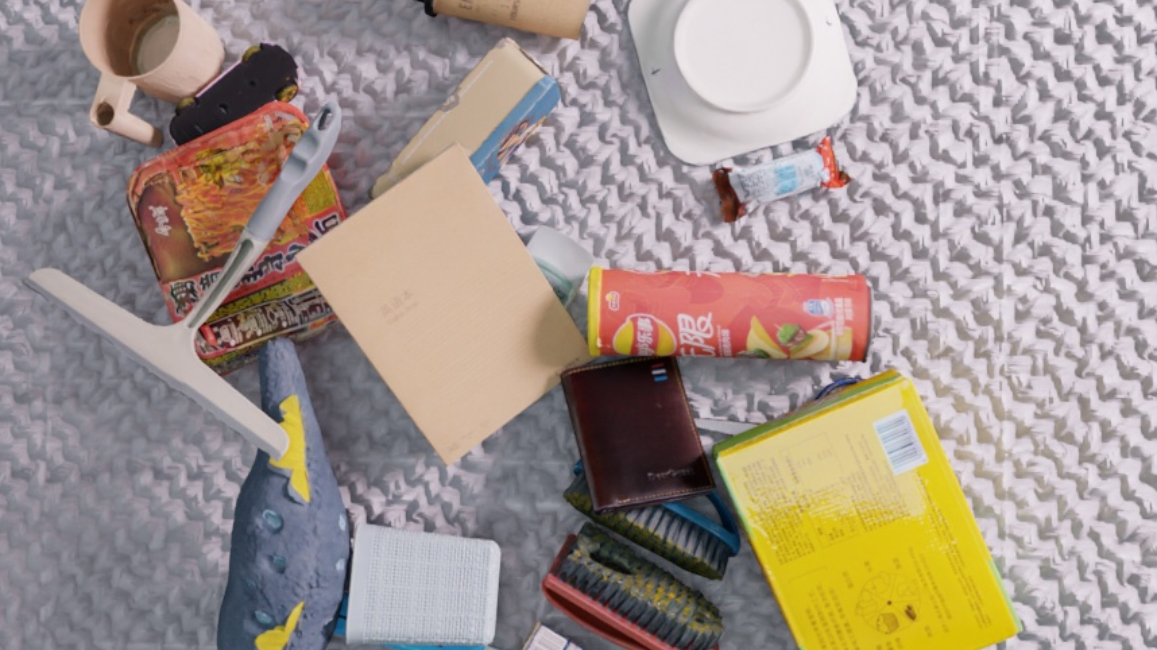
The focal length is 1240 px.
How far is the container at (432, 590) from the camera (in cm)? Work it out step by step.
Endpoints: (349, 583), (499, 583)
Physical size: about 11.6 cm
Size in pixels = 499 - 349 = 150 px
Distance = focal length * physical size / size in pixels = 1240 * 11.6 / 150 = 95.9 cm
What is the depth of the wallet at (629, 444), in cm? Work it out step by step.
Endpoints: (618, 359), (656, 503)
Physical size: about 11.6 cm
Size in pixels = sqrt((656 - 618)^2 + (503 - 359)^2) = 149 px
Distance = focal length * physical size / size in pixels = 1240 * 11.6 / 149 = 96.5 cm
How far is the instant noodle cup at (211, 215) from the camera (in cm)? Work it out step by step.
Endpoints: (208, 135), (301, 339)
Physical size: about 18.2 cm
Size in pixels = sqrt((301 - 208)^2 + (339 - 135)^2) = 224 px
Distance = focal length * physical size / size in pixels = 1240 * 18.2 / 224 = 100.8 cm
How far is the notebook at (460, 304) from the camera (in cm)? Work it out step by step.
Endpoints: (372, 201), (522, 412)
Physical size: about 20.0 cm
Size in pixels = sqrt((522 - 372)^2 + (412 - 201)^2) = 259 px
Distance = focal length * physical size / size in pixels = 1240 * 20.0 / 259 = 95.8 cm
